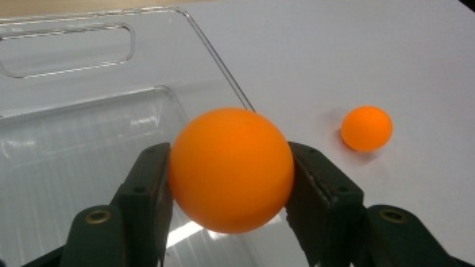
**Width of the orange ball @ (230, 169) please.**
About 3.4 cm

